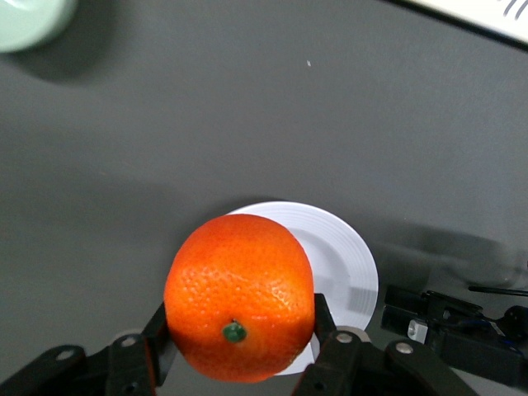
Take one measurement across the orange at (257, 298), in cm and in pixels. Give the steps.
Real size: about 6.0 cm
Edge pixels: (164, 298), (313, 298)
Apparent size = 313 - 164 = 149 px
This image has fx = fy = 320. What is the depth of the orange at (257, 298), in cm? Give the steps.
Depth = focal length * real size / apparent size = 320 * 6.0 / 149 = 12.9 cm
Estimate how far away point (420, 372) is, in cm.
9.4
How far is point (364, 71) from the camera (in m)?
0.32
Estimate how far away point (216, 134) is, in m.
0.33
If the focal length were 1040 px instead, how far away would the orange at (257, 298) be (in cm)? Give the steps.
Depth = focal length * real size / apparent size = 1040 * 6.0 / 149 = 41.9 cm
